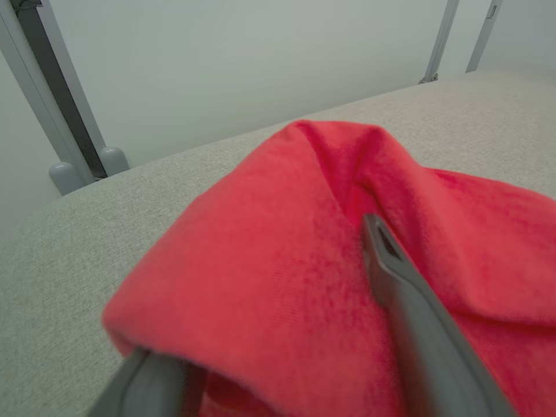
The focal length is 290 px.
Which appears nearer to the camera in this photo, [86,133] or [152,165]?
[152,165]

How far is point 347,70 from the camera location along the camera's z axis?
2.538 feet

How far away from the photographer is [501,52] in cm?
79.8

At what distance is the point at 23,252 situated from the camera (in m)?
0.230

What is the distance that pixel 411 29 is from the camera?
814mm

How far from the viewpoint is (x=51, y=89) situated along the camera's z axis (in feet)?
1.490

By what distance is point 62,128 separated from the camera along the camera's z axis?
0.493 meters

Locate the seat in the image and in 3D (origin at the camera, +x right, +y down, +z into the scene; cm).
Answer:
[490, 115], at (28.9, -12.7, 35.0)

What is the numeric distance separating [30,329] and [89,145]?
0.440 metres

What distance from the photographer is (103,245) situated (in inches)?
8.49

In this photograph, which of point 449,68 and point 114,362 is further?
point 449,68

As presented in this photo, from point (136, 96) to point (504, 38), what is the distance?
1035 mm

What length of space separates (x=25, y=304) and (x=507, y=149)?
440 millimetres

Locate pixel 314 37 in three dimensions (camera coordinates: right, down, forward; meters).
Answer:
(0.084, -0.403, 0.650)

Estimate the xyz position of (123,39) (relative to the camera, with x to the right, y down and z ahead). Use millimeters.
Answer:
(-247, -272, 466)

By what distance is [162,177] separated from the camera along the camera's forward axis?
280 millimetres

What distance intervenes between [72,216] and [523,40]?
1.127 metres

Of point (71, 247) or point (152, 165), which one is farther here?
point (152, 165)

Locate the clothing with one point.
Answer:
[287, 260]
